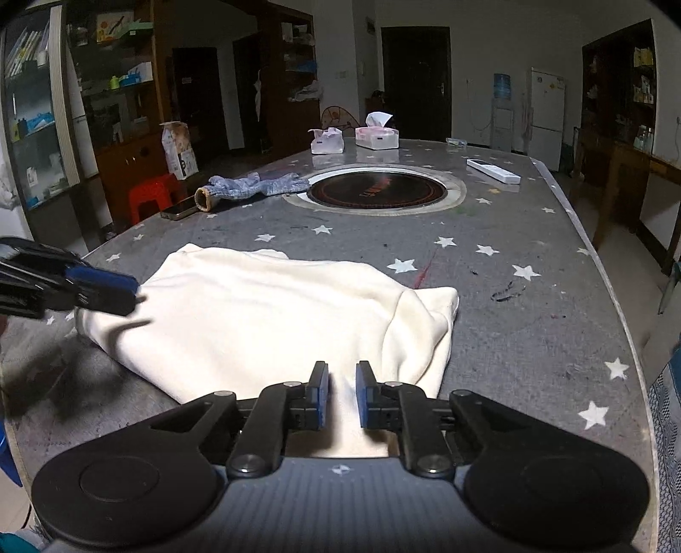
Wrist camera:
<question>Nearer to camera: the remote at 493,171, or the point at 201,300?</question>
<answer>The point at 201,300 sits closer.</answer>
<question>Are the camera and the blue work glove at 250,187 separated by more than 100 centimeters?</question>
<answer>no</answer>
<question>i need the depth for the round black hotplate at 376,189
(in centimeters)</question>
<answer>51 centimeters or so.</answer>
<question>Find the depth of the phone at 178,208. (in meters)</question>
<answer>Approximately 0.48 meters.</answer>
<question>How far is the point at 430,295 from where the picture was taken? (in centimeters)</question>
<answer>The depth is 22 centimeters.</answer>
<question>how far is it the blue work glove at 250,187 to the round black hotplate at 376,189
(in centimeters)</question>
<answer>Roughly 22 centimeters.</answer>
